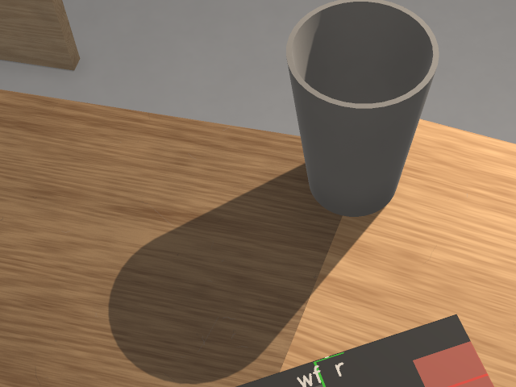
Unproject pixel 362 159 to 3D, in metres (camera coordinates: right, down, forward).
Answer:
(0.056, -0.018, 0.469)

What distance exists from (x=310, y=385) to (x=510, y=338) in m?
0.126

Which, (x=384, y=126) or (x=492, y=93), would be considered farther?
(x=492, y=93)

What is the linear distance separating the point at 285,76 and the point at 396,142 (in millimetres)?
1277

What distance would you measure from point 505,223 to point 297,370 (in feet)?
0.562

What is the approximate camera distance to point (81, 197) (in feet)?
1.791

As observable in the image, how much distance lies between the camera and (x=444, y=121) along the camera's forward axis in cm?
164.2

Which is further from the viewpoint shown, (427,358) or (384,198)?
(384,198)

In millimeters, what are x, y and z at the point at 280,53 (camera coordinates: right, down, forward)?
(46, -282, 1761)

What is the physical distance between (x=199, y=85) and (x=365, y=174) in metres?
1.266

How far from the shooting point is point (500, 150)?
55.1 centimetres

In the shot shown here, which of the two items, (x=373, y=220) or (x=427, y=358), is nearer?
(x=427, y=358)

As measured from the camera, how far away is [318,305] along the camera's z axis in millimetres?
495

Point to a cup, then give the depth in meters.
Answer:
(359, 72), 0.508 meters

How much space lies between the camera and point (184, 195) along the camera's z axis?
54.3cm

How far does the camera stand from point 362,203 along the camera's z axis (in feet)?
1.686

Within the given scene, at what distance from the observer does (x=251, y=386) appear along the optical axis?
0.426 m

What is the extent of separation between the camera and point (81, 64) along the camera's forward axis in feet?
5.808
